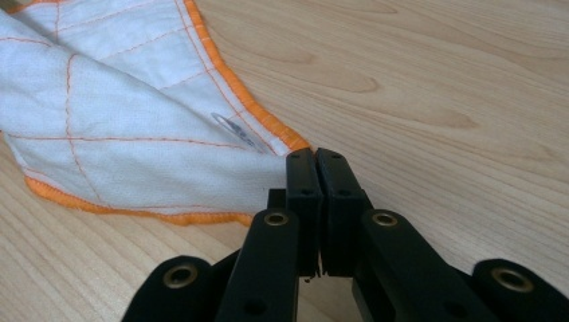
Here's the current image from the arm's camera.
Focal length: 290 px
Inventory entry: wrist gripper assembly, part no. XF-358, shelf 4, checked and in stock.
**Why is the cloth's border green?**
It's orange, not green.

**Which is nearer to us in this shot, the spot at pixel [48, 216] or the spot at pixel [533, 259]?**
the spot at pixel [533, 259]

**which one is more distant the spot at pixel [181, 20] or the spot at pixel [557, 126]**
the spot at pixel [181, 20]

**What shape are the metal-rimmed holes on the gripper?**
They are round.

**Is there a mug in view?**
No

**Along the viewing direction, how far away is the cloth @ [114, 134]?**
around 12.6 cm

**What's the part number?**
XF-358

